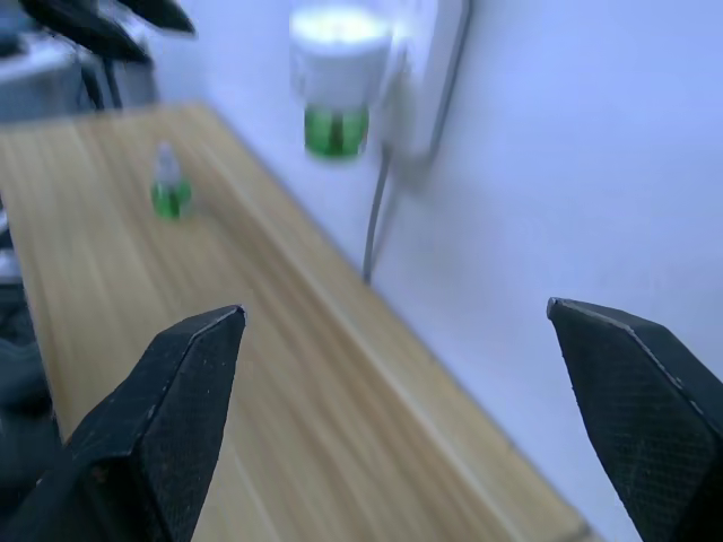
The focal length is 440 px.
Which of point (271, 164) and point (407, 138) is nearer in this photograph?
point (407, 138)

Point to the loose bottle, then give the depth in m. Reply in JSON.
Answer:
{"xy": [171, 192], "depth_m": 0.496}

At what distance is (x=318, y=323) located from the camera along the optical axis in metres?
0.435

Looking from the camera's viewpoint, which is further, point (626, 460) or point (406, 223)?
point (406, 223)

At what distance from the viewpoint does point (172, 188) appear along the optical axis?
494 mm

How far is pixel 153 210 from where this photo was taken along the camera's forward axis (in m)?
0.519

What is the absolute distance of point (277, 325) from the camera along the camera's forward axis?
16.78 inches

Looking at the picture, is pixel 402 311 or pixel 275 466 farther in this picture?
pixel 402 311

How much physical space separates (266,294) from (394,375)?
15.4cm

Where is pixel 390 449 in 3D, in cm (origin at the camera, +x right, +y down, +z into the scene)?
(2.3, 14.6, 35.7)

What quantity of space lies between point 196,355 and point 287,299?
0.379m

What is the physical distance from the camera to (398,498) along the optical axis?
1.088 ft

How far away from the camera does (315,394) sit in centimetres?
38.2

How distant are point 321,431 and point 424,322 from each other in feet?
0.459

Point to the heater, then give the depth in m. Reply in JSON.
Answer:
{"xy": [337, 54], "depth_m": 0.250}

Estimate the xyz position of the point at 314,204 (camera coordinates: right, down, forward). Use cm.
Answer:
(-5.6, -7.8, 52.9)

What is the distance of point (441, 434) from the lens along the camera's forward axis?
37.4cm

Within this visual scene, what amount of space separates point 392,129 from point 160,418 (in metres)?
0.280

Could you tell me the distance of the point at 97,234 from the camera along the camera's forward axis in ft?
1.570
